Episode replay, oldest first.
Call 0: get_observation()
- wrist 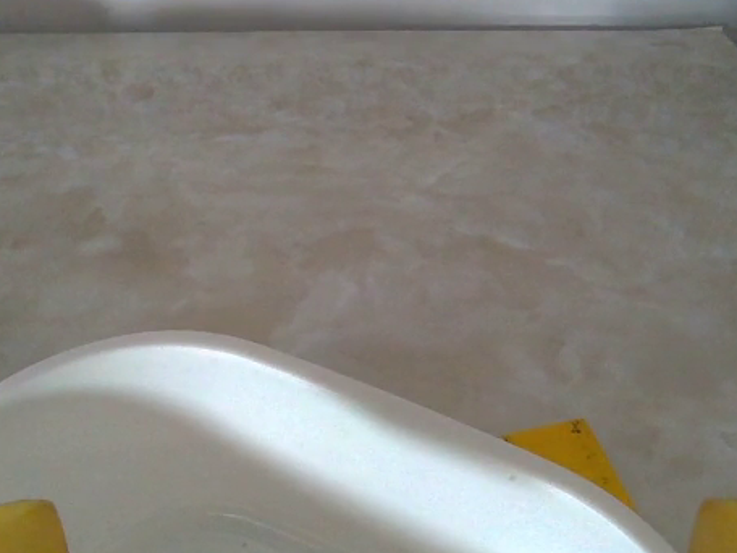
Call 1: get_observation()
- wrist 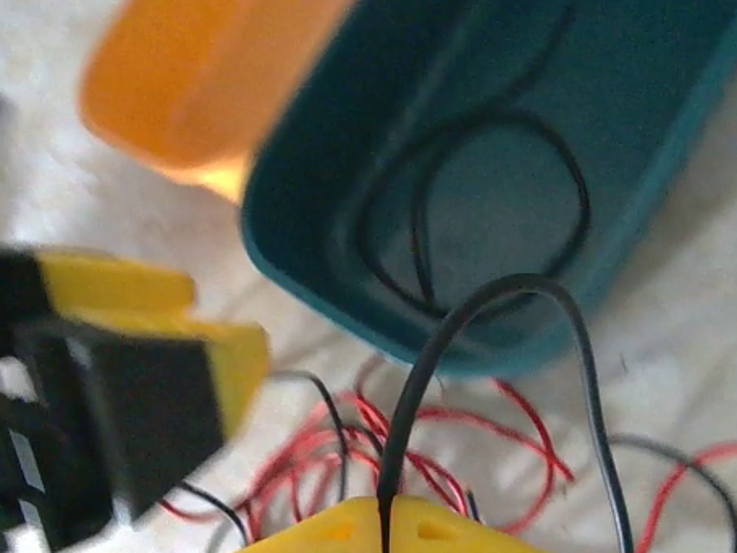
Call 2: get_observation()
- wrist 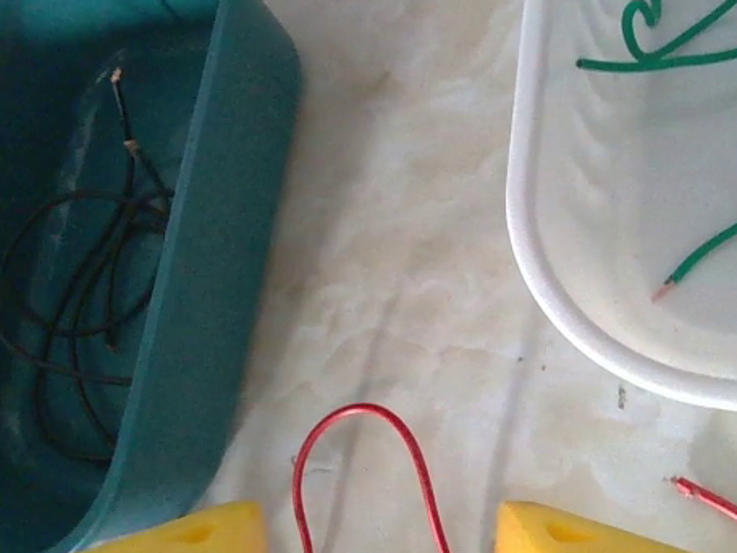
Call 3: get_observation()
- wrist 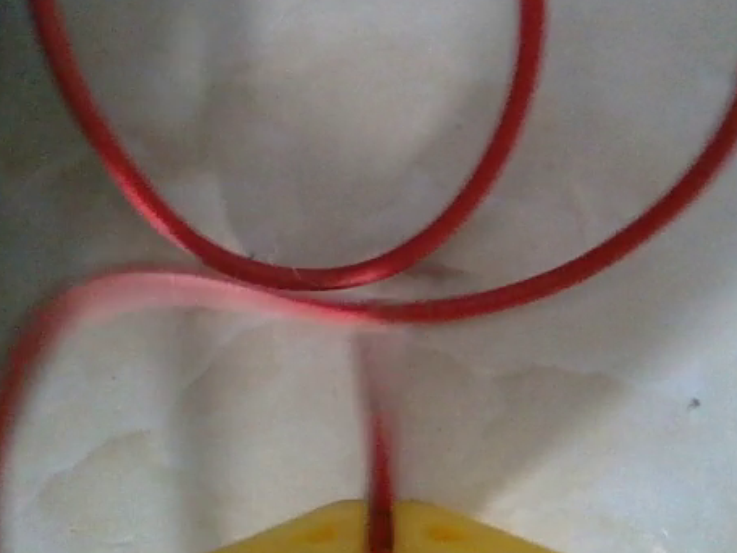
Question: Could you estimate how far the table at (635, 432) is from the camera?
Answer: about 3.6 in

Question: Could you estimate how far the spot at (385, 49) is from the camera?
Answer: about 3.6 in

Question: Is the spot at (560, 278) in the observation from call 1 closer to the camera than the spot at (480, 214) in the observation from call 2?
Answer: no

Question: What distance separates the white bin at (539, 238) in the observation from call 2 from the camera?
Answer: about 5.9 in

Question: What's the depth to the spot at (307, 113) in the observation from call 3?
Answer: about 3.6 in

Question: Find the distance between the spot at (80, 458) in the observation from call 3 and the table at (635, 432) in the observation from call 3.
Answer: about 3.2 in

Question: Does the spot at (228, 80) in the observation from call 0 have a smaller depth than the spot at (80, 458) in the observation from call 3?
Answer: no

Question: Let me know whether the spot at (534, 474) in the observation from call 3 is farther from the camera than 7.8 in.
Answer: no

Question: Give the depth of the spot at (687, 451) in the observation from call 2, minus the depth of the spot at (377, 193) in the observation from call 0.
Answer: -4.6 in

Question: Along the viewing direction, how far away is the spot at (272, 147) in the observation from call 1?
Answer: about 11.5 in

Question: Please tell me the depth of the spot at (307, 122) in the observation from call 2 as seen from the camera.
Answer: about 10.8 in

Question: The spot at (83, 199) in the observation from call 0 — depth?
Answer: about 11.5 in

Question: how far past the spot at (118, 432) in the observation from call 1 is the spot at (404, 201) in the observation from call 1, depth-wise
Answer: about 6.1 in

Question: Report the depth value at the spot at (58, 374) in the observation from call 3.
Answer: about 3.7 in

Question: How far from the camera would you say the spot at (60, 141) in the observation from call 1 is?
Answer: about 19.0 in

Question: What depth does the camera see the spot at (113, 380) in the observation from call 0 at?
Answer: about 5.8 in

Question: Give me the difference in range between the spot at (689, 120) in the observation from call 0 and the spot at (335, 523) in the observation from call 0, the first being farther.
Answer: about 6.6 in

